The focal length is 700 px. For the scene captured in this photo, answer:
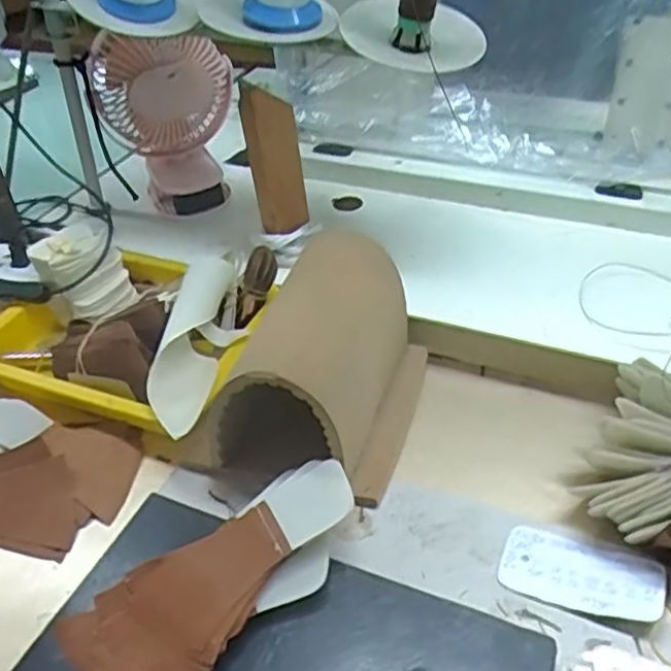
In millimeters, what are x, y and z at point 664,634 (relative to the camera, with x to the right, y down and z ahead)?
(203, 184, 434)

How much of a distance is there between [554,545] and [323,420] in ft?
0.613

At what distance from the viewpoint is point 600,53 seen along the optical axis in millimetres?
742

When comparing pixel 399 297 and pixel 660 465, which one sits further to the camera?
pixel 399 297

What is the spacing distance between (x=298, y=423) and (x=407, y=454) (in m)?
0.095

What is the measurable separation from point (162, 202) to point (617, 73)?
0.541 m

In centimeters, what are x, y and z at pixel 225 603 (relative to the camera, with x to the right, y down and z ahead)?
(-6.7, 16.4, 43.3)

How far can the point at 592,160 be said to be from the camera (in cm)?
78.8

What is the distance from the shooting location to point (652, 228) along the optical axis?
0.722 metres

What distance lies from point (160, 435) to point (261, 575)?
0.190 meters

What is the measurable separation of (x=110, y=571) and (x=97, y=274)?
301 mm

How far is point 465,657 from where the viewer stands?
42.5 cm

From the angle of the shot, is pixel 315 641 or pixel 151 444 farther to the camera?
pixel 151 444

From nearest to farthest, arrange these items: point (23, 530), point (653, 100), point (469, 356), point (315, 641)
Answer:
point (315, 641) → point (23, 530) → point (469, 356) → point (653, 100)

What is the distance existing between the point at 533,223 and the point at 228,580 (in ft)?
1.631

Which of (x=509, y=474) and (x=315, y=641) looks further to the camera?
(x=509, y=474)

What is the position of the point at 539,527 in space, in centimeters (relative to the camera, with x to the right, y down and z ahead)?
(14.8, 13.9, 51.1)

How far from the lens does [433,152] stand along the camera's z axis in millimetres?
830

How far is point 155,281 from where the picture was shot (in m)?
0.728

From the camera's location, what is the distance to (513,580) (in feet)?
1.573

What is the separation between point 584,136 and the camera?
79.9 centimetres

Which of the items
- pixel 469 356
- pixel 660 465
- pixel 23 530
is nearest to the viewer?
pixel 660 465

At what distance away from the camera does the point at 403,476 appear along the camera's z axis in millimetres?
557
